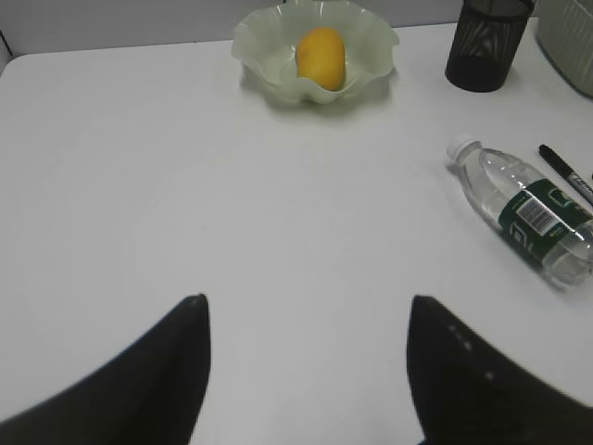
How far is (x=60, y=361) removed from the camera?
0.353m

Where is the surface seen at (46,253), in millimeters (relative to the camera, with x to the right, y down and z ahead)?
(-228, 43, 420)

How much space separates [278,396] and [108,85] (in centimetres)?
45.9

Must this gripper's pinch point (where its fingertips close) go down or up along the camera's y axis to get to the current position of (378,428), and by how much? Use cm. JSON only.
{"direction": "down", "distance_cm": 12.0}

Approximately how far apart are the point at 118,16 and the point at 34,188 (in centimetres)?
29.2

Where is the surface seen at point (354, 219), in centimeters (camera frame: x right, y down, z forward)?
(5.7, 1.3, 44.9)

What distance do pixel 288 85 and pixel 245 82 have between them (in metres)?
0.100

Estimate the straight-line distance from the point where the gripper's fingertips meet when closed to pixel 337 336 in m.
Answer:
0.259

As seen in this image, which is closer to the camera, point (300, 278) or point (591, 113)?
point (300, 278)

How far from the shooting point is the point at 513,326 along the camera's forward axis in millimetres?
375

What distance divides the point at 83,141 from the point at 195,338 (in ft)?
1.588

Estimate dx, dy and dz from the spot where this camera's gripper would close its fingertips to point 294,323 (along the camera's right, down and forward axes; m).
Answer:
(-0.005, 0.060, 0.255)

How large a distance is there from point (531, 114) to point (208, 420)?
49.7cm

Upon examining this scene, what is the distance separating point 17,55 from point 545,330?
2.387ft

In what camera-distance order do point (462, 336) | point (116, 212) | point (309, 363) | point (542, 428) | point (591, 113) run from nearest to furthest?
point (542, 428) < point (462, 336) < point (309, 363) < point (116, 212) < point (591, 113)

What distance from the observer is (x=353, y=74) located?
0.615m

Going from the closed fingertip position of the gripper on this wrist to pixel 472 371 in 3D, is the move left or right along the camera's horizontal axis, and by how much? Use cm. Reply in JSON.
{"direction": "right", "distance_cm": 2.9}

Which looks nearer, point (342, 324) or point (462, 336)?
point (462, 336)

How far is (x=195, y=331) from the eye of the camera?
0.105 meters

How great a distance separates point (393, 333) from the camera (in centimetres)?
37.0

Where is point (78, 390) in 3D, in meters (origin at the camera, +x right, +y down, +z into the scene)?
(-0.036, 0.030, 0.075)

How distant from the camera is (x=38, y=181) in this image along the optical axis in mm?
481

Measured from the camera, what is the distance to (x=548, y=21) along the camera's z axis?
0.647m

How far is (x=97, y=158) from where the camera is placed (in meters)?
0.506

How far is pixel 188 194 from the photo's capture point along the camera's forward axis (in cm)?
47.0

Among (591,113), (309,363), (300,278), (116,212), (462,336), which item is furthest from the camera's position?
(591,113)
